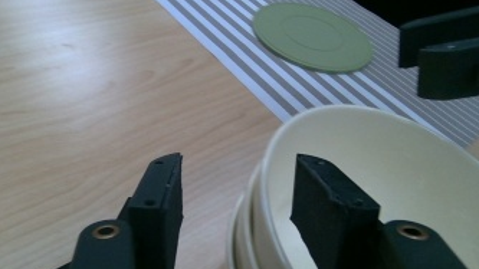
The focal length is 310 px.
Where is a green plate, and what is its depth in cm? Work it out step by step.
Location: (315, 39)
Edges: (253, 22), (372, 52)
Apparent size = √((372 - 253)² + (52 - 22)²) = 123 px
Physical size ≈ 15.8 cm
Depth = focal length · physical size / apparent size = 310 · 15.8 / 123 = 39.8 cm
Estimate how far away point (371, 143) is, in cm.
15.3
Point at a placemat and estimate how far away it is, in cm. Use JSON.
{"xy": [215, 12], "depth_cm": 41.3}
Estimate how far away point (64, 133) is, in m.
0.257
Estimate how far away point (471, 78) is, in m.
0.132
